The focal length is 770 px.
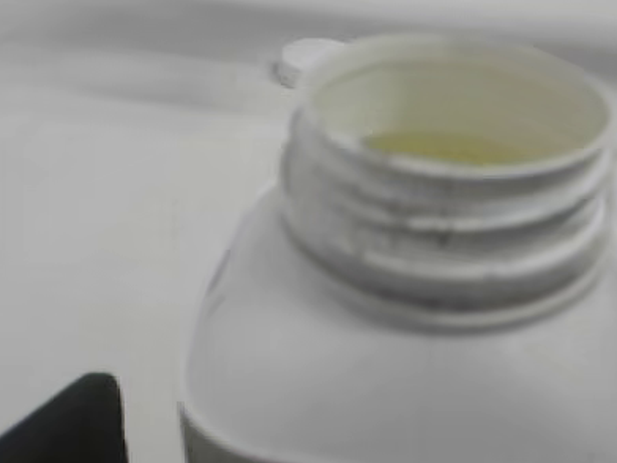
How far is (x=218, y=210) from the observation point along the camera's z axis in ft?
0.976

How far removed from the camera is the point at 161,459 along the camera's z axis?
0.209 metres

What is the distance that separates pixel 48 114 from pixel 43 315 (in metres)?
0.129

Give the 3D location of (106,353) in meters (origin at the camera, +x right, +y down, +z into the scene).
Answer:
(-0.059, 0.036, 0.240)

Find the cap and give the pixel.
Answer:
(302,59)

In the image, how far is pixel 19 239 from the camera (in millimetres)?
283

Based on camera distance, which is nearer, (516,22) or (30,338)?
(30,338)

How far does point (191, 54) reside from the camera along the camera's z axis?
0.410 metres

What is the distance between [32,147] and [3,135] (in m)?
0.017

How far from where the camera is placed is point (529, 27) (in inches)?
18.07

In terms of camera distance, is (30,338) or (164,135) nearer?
(30,338)

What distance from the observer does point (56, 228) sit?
0.288 metres

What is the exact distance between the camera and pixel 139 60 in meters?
0.401

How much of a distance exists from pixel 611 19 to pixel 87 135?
331 millimetres

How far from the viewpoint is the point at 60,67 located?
15.38 inches

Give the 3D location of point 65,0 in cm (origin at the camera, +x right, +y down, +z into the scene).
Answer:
(-14.0, -13.4, 46.3)

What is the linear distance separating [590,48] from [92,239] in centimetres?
30.5
